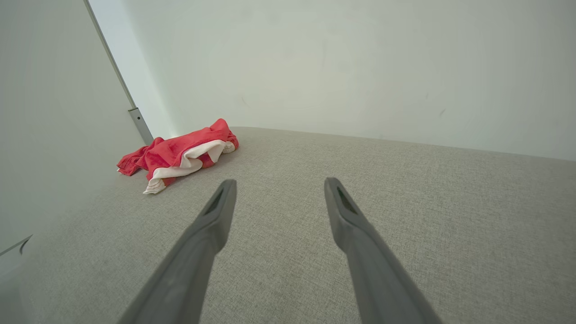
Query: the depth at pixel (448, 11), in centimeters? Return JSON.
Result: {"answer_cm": 38.2}
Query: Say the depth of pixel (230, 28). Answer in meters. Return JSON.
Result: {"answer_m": 0.666}
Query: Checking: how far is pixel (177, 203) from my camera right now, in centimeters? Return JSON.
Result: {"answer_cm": 29.9}
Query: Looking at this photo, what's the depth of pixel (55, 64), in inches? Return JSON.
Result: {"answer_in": 30.4}
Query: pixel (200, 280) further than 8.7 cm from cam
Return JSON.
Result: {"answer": false}
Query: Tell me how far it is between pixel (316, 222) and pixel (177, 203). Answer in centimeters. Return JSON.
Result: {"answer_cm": 19.4}
